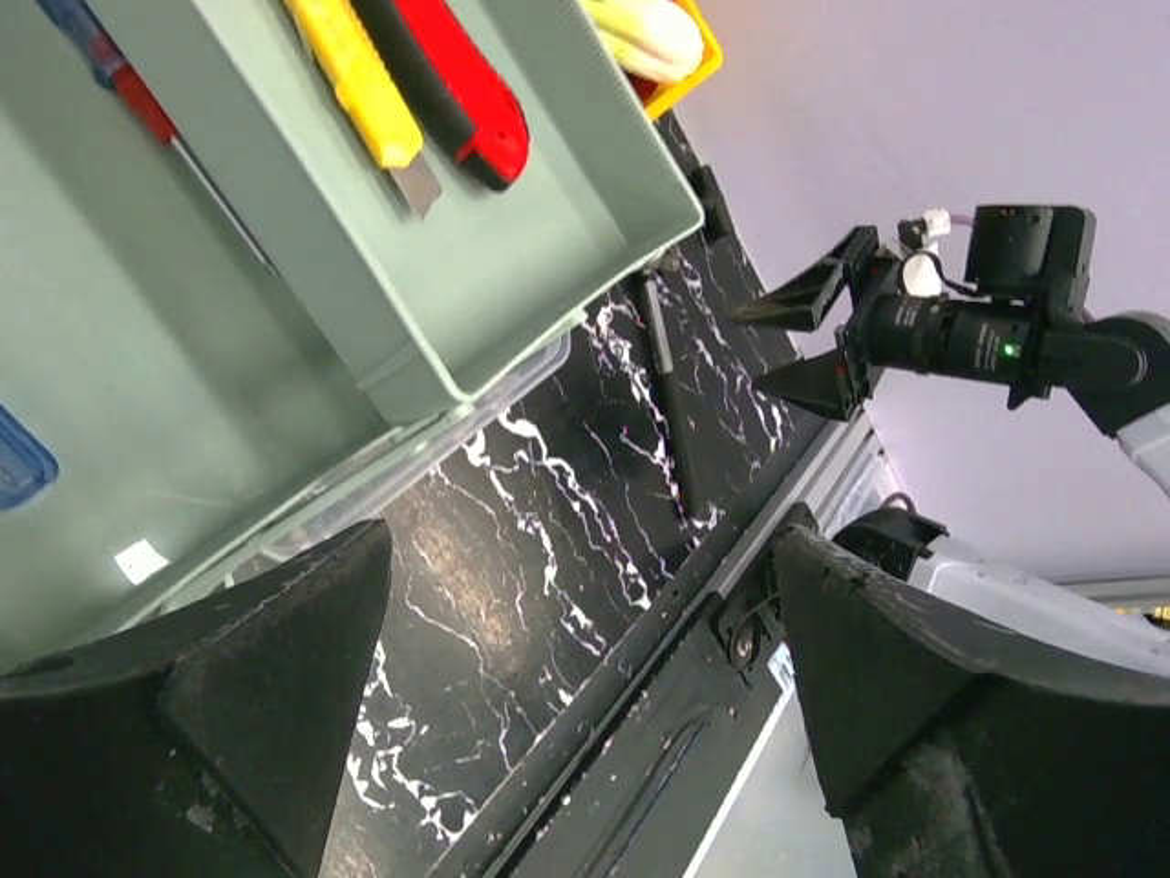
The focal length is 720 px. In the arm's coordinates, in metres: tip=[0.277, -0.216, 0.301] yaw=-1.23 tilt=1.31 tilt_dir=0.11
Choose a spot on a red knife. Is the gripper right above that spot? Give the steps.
Red knife: pixel (461, 101)
Spot straight below the gripper: (207, 633)
Offset right in the picture ≈ 0.000 m
Offset up in the picture ≈ 0.175 m
Picture right, in the arm's axes = (cos(yaw), sin(yaw)) = (cos(-1.23), sin(-1.23)) = (0.334, -0.942)
Picture up, in the arm's axes = (-sin(yaw), cos(yaw)) = (0.942, 0.334)
Move = offset right * picture right + offset up * picture up = 0.000 * (0.334, -0.942) + 0.175 * (0.942, 0.334) = (0.165, 0.058) m
New position = tip + move = (0.277, -0.216) + (0.165, 0.058) = (0.442, -0.158) m
Length of the move = sqrt(0.165^2 + 0.058^2) = 0.175 m
Lined up (within 0.02 m)? 0.175 >= 0.02, so no
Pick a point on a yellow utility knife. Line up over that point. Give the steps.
Yellow utility knife: pixel (331, 28)
Spot straight below the gripper: (207, 633)
Offset right in the picture ≈ -0.047 m (as if seen from straight overhead; perspective puts the point's pixel right of the landing spot)
Offset up in the picture ≈ 0.181 m
Picture right, in the arm's axes = (cos(yaw), sin(yaw)) = (cos(-1.23), sin(-1.23)) = (0.334, -0.942)
Picture up, in the arm's axes = (-sin(yaw), cos(yaw)) = (0.942, 0.334)
Move = offset right * picture right + offset up * picture up = -0.047 * (0.334, -0.942) + 0.181 * (0.942, 0.334) = (0.155, 0.105) m
New position = tip + move = (0.277, -0.216) + (0.155, 0.105) = (0.432, -0.111) m
Length of the move = sqrt(0.155^2 + 0.105^2) = 0.187 m
Lined up to begin with (within 0.02 m)? 0.187 >= 0.02, so no
